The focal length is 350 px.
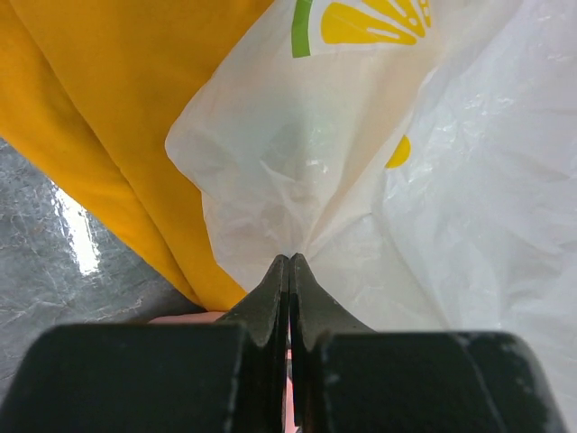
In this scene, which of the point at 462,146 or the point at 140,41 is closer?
the point at 140,41

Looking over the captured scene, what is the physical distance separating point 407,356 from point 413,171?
19.3cm

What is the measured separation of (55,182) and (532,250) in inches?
12.13

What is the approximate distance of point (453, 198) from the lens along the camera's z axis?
8.97 inches

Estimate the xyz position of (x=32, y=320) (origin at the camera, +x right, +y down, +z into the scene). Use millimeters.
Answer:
(-146, 57, 195)

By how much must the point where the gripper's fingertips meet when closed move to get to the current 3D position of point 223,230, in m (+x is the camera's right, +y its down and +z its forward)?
(-0.030, -0.013, 0.011)

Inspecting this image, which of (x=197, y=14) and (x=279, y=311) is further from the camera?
(x=197, y=14)

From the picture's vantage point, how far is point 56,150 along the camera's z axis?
6.37 inches

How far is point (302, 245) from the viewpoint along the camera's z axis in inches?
5.84

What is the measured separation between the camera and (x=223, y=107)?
0.484ft

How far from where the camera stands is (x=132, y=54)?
15.6 centimetres

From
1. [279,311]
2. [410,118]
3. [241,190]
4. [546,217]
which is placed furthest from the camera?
[546,217]

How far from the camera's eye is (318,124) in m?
0.164

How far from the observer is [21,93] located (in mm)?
147

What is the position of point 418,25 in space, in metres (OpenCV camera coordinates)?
(0.063, -0.097, 0.177)

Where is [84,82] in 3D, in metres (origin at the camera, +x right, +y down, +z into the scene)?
(-0.090, -0.058, 0.149)

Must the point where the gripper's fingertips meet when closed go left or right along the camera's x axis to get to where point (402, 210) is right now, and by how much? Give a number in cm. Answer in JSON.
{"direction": "right", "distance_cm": 6.8}

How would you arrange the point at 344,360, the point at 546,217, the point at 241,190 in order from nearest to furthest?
the point at 344,360
the point at 241,190
the point at 546,217

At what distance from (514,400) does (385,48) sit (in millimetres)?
182

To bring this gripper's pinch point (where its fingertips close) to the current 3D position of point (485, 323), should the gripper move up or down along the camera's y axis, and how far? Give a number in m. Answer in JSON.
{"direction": "down", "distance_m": 0.062}

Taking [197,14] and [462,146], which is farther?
[462,146]

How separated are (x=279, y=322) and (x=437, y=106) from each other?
0.169 meters

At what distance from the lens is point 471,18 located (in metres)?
0.183

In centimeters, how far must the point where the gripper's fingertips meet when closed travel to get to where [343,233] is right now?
6.4

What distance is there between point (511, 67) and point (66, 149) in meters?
0.245

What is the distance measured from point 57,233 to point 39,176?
3.1 centimetres

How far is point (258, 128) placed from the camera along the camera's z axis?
0.152 meters
